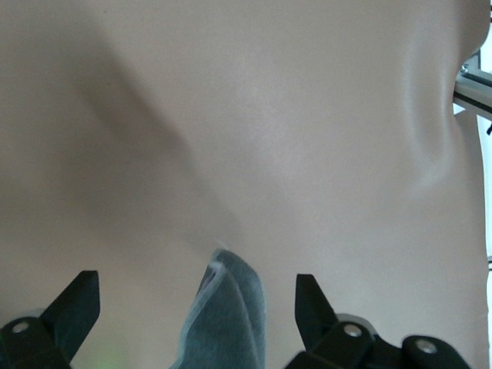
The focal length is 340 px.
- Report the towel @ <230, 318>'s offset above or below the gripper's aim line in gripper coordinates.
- Down by 4.8cm.
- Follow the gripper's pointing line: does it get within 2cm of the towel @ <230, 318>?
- No.
